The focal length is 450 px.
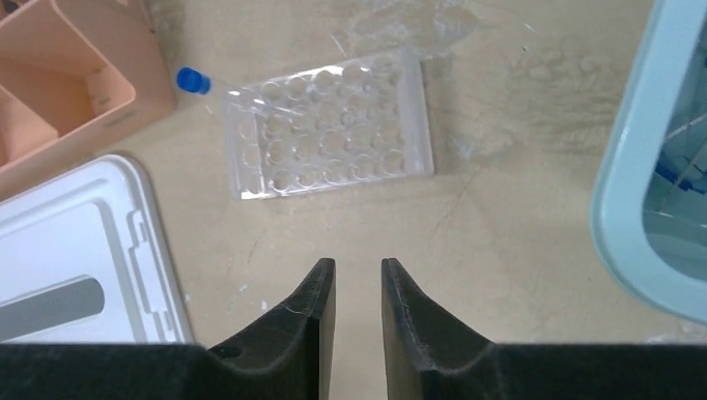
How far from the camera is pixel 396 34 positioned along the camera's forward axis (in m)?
0.30

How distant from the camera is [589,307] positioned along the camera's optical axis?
26.5 centimetres

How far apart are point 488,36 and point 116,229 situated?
1.036 ft

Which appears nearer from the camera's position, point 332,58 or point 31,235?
point 332,58

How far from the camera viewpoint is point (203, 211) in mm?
356

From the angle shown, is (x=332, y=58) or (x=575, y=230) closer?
(x=575, y=230)

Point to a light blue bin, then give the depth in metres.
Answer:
(631,172), 0.132 metres

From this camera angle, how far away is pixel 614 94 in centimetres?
26.0

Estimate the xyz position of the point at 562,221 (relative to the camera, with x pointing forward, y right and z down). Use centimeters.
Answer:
(27.0, 12.7, 1.3)

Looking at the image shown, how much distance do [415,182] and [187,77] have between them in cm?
19.8

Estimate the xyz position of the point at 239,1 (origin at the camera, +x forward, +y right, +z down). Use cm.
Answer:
(34.3, -8.4, -14.7)

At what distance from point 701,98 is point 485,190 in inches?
4.84

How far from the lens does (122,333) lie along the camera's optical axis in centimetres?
36.6

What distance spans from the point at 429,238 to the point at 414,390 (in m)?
0.23

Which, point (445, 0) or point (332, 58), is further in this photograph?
point (332, 58)

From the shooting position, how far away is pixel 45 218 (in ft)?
1.30

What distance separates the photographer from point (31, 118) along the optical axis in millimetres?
380

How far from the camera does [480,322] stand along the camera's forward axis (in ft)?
0.94

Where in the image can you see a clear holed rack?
(330,124)
